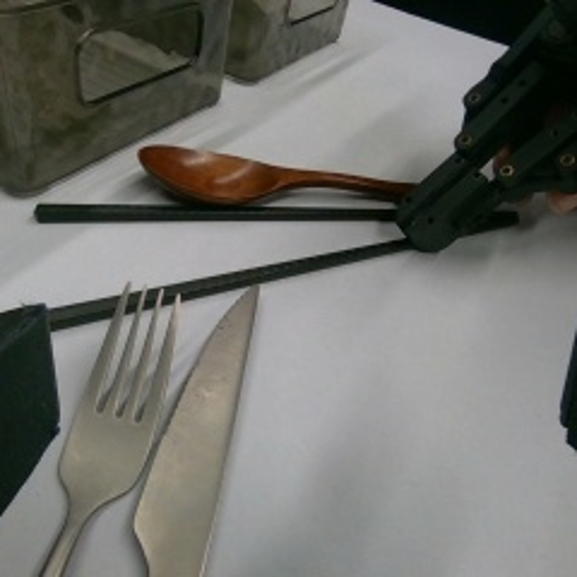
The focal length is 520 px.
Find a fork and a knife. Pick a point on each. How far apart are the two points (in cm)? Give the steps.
Fork: pixel (111, 433), depth ~ 15.3 cm
Knife: pixel (174, 513), depth ~ 13.9 cm
Difference across the image ~ 2.7 cm
Depth difference = 15.3 - 13.9 = 1.4 cm
Distance = sqrt(difference across the image**2 + depth difference**2) = sqrt(2.7**2 + 1.4**2) = 3.0 cm
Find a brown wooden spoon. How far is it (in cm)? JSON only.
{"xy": [210, 176], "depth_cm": 23.4}
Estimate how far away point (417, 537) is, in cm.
14.9
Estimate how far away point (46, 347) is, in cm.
7.8
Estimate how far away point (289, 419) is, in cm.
16.9
